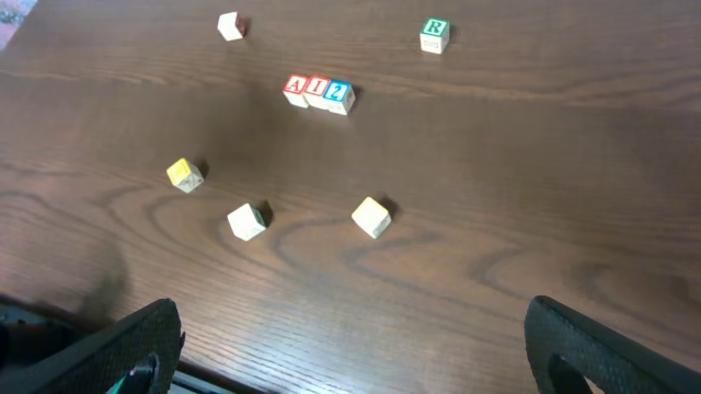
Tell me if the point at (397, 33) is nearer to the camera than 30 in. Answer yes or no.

Yes.

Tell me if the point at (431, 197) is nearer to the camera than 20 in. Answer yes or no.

Yes.

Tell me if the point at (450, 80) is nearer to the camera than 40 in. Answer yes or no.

Yes.

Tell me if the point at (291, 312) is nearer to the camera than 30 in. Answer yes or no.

Yes.

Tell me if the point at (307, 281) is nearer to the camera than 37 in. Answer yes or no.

Yes.

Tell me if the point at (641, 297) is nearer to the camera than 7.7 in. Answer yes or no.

No.

